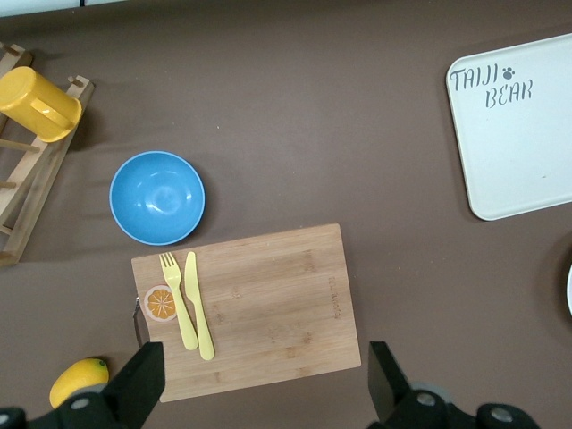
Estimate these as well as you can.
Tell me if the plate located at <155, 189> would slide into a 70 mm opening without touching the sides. nope
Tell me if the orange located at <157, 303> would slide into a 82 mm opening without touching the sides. yep
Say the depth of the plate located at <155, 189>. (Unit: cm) Estimated at 52.9 cm.
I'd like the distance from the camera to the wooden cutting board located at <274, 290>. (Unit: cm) It's roughly 54.6 cm from the lens.
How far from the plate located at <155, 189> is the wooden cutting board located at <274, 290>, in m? Just about 0.240 m.
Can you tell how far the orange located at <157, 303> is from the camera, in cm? Approximately 53.6 cm.
